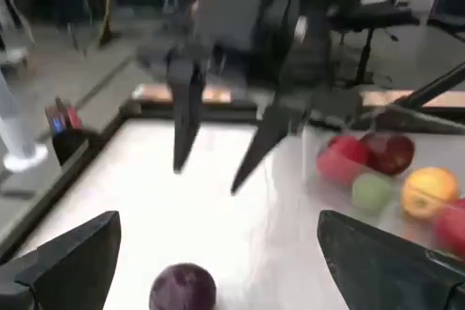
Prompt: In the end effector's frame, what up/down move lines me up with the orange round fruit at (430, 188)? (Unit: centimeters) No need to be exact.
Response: down 8 cm

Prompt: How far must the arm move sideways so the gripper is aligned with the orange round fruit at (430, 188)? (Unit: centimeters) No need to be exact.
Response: right 25 cm

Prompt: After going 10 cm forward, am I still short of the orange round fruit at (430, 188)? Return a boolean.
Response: true

